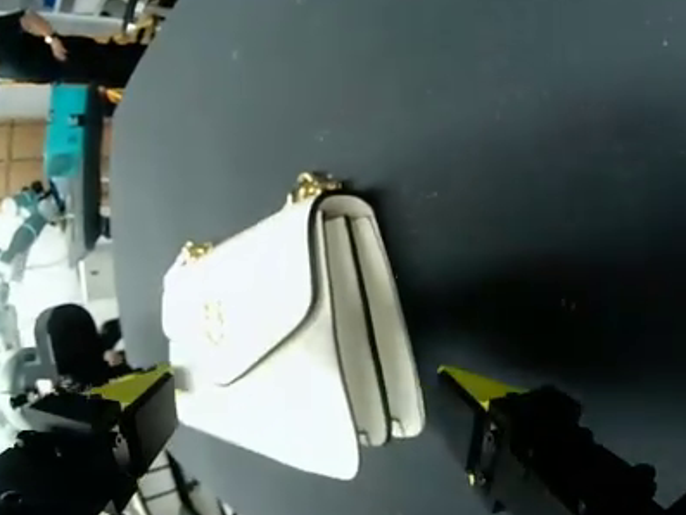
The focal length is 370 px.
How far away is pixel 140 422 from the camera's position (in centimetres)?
8.0

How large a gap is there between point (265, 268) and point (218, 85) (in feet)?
0.752

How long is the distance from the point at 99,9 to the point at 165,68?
3.359 metres

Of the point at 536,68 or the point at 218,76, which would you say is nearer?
the point at 536,68

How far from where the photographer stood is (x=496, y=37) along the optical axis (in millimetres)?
133

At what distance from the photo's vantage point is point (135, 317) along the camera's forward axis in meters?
0.570

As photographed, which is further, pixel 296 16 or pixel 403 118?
pixel 296 16

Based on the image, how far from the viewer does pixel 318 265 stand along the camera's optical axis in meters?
0.153

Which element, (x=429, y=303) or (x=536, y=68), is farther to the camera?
(x=429, y=303)

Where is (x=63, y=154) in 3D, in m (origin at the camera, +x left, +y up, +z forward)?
(1.078, 0.391, 1.075)

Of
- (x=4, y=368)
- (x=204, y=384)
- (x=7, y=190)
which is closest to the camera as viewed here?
(x=204, y=384)

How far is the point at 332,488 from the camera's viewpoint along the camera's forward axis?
23.5 cm

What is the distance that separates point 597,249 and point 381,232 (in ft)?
0.358

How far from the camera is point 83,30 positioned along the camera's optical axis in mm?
2270

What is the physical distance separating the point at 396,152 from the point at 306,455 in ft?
0.513

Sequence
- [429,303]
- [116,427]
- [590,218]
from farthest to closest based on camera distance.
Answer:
1. [429,303]
2. [590,218]
3. [116,427]

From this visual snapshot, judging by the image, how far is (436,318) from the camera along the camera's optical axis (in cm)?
17.3

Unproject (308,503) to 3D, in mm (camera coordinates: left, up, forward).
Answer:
(23, -209, 258)

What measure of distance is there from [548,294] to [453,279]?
46mm

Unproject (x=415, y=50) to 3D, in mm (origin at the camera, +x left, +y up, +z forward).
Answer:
(-40, 104, 163)

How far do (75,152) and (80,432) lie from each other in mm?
1488

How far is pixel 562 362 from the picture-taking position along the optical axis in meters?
0.129

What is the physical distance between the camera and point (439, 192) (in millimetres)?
166
